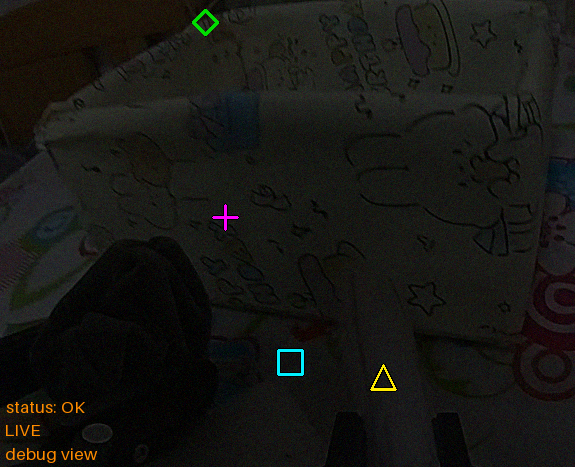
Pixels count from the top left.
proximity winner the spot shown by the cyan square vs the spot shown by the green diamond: The spot shown by the cyan square
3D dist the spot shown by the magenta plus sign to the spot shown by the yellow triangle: 94 mm
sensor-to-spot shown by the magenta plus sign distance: 194 mm
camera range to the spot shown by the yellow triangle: 123 mm
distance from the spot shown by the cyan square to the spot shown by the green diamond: 208 mm
